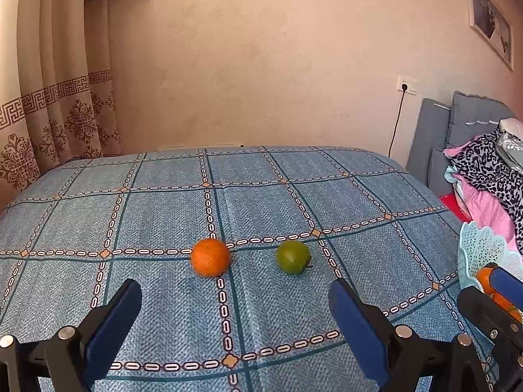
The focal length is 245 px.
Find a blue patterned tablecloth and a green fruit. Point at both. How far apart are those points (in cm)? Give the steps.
Blue patterned tablecloth: pixel (164, 312), depth ≈ 20.8 cm
Green fruit: pixel (292, 257), depth ≈ 23.8 cm
Difference in the image plane ≈ 13.2 cm
Depth difference = 23.8 − 20.8 = 3.0 cm
Total distance = √(difference in the image plane² + depth difference²) = √(13.2² + 3.0²) = 13.5 cm
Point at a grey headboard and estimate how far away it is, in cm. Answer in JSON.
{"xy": [435, 133], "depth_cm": 108.3}
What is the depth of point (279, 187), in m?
0.383
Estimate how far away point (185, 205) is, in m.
0.334
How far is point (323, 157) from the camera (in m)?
0.482
